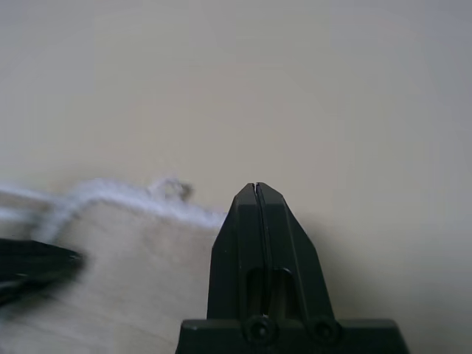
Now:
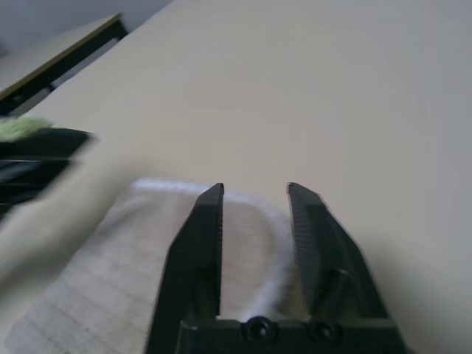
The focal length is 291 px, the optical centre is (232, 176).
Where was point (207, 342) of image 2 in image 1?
on the gripper
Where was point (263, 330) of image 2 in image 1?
on the gripper
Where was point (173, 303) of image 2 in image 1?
on the gripper
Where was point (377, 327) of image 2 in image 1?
on the gripper
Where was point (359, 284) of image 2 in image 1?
on the gripper
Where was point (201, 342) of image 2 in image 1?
on the gripper
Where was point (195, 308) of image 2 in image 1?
on the gripper
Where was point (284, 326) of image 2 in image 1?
on the gripper
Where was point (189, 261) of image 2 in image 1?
on the gripper
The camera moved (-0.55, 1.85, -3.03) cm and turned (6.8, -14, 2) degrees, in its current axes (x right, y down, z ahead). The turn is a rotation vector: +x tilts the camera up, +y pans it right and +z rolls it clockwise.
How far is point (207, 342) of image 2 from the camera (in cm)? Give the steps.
In image 1: it moves with the camera, so can't triangulate
Depth: about 6.1 cm
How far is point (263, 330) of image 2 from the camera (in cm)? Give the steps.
In image 1: it moves with the camera, so can't triangulate
Depth: about 6.5 cm
